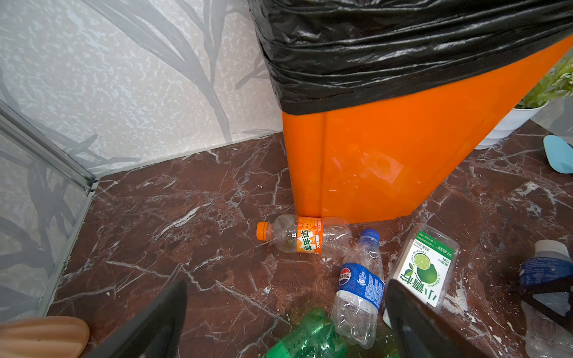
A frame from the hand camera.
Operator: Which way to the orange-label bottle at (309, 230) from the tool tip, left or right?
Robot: Right.
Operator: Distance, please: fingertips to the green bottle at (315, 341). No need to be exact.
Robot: I estimate 20 centimeters.
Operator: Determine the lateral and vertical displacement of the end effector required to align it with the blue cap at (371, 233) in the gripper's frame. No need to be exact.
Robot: In gripper coordinates, pointing the fingers straight at the blue cap at (371, 233) calls for a shift of 15 centimeters to the right and 15 centimeters down.
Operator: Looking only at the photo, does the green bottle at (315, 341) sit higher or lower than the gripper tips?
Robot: The green bottle at (315, 341) is lower in the photo.
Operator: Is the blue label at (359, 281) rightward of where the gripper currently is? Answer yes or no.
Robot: Yes.
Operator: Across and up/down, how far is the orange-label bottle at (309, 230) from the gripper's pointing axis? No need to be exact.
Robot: It's 4 centimeters to the right and 13 centimeters down in the gripper's frame.
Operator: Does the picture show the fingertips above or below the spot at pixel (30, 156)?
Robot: The fingertips appear below the spot at pixel (30, 156) in the picture.
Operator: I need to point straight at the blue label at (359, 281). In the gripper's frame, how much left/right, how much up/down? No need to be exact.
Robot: In the gripper's frame, pointing the fingers straight at the blue label at (359, 281) calls for a shift of 11 centimeters to the right and 16 centimeters down.
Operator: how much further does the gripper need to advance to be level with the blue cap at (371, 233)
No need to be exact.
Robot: That'd be 21 centimeters.
